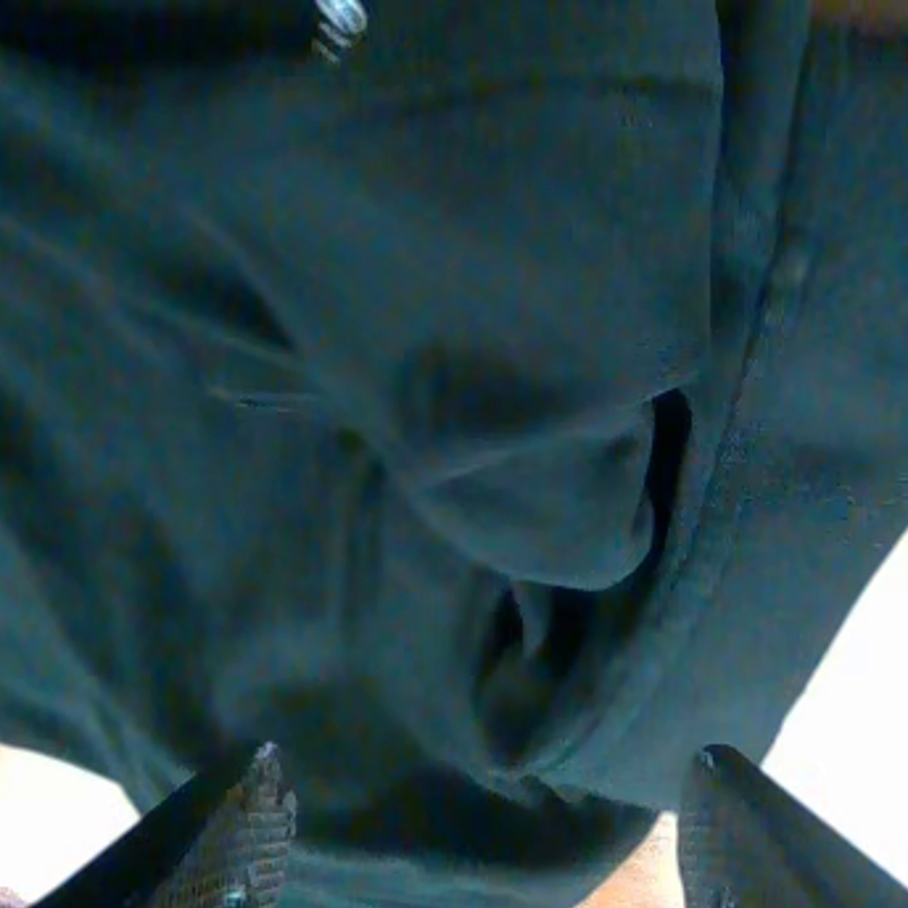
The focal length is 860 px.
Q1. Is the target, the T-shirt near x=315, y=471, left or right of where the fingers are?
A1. left

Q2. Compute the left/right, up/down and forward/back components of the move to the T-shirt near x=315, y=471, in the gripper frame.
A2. 5.0 centimeters left, then 3.5 centimeters down, then 16.2 centimeters forward

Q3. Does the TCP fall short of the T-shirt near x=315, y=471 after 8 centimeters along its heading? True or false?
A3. True

